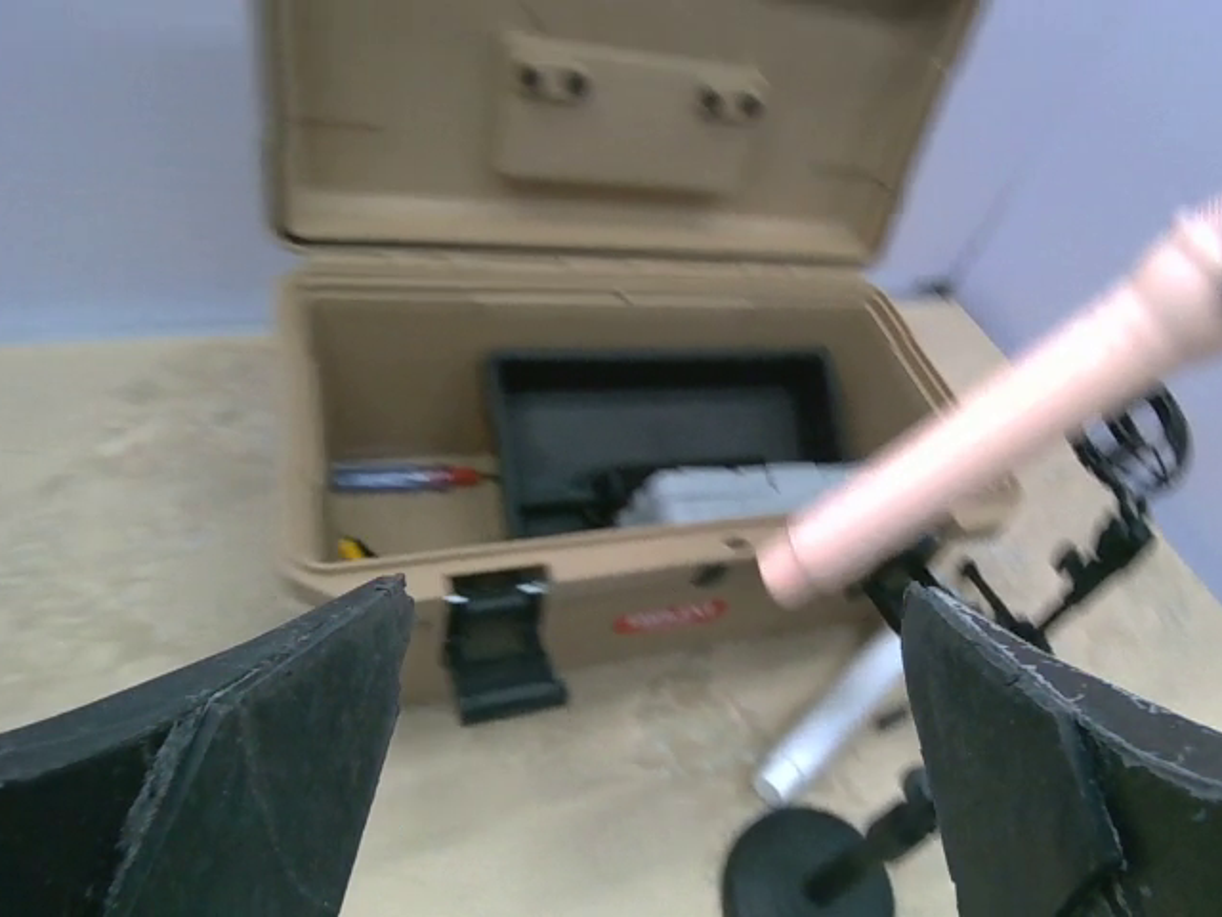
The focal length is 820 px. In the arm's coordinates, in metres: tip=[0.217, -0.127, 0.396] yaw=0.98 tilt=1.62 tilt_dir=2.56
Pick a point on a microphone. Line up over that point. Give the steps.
Microphone: at (1169, 316)
Where the gripper would land: below the image
Offset right in the image ≈ 0.160 m
Offset up in the image ≈ 0.130 m
Image right, in the arm's axes = (cos(yaw), sin(yaw)) = (cos(0.98), sin(0.98)) = (0.557, 0.830)
Image up, in the arm's axes = (-sin(yaw), cos(yaw)) = (-0.830, 0.557)
Move = offset right * image right + offset up * image up = 0.160 * (0.557, 0.830) + 0.130 * (-0.830, 0.557) = (-0.019, 0.205) m
New position = tip + move = (0.217, -0.127) + (-0.019, 0.205) = (0.198, 0.078) m
Distance to move = sqrt((-0.019)^2 + 0.205^2) = 0.206 m
Lined up already (within 0.02 m)? 0.206 >= 0.02, so no
